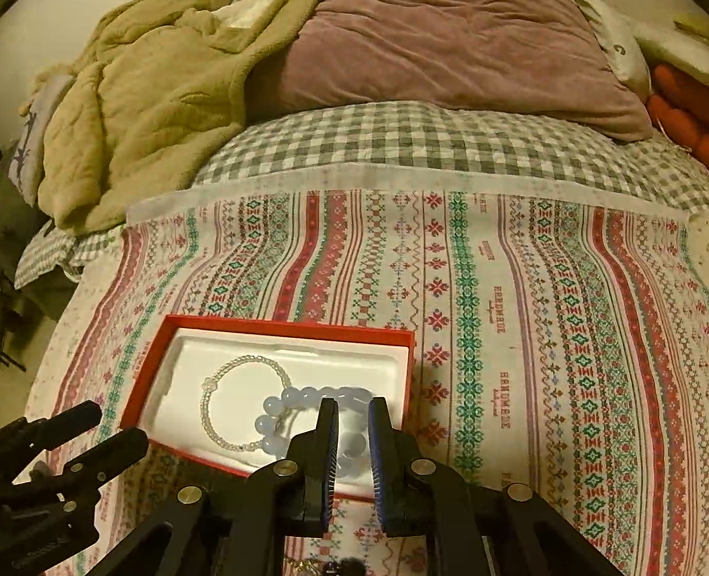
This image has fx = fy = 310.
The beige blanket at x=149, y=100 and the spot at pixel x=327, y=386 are 71 cm apart.
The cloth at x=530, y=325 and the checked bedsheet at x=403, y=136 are 26 cm apart.
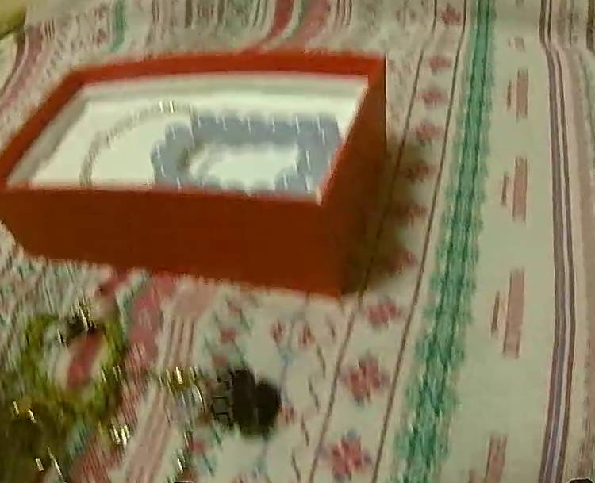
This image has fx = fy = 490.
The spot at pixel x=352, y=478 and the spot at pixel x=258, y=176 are 12 cm apart.
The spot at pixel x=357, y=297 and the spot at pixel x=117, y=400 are 11 cm apart.
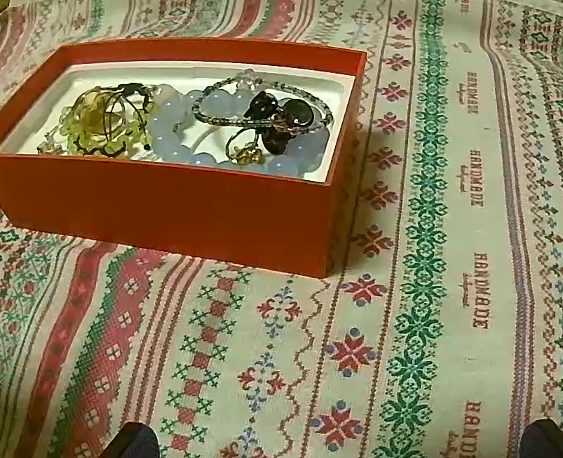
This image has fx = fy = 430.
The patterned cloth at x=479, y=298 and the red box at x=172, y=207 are 13 cm apart.
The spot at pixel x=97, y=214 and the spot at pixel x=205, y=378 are 9 cm apart.
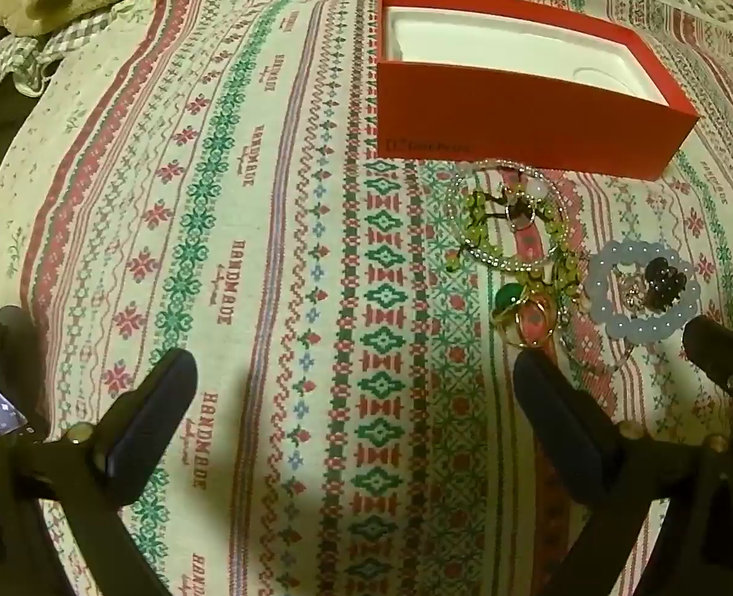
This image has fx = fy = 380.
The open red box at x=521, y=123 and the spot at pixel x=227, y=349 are 16 cm apart.
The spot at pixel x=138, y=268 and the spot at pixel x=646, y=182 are 29 cm apart.
